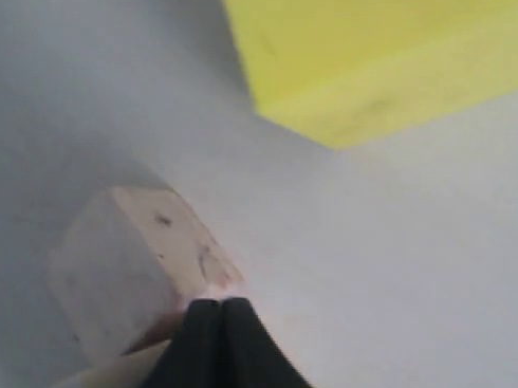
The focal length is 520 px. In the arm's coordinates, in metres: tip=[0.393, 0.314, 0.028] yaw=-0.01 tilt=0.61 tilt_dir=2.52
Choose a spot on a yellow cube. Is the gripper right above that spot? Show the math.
Yellow cube: pixel (359, 50)
Spot straight below the gripper: (295, 300)
Gap right in the picture ≈ 0.031 m
Gap up in the picture ≈ 0.061 m
Picture right, in the arm's axes = (cos(yaw), sin(yaw)) = (cos(-0.01), sin(-0.01)) = (1.000, -0.010)
Picture up, in the arm's axes = (-sin(yaw), cos(yaw)) = (0.010, 1.000)
Move = gap right × picture right + gap up × picture up = 0.031 × (1.000, -0.010) + 0.061 × (0.010, 1.000) = (0.032, 0.061) m
Target = tip + move = (0.393, 0.314) + (0.032, 0.061) = (0.425, 0.375) m
Distance to move = √(0.032² + 0.061²) = 0.069 m
Lined up (within 0.02 m)? 0.069 ≥ 0.02, so no
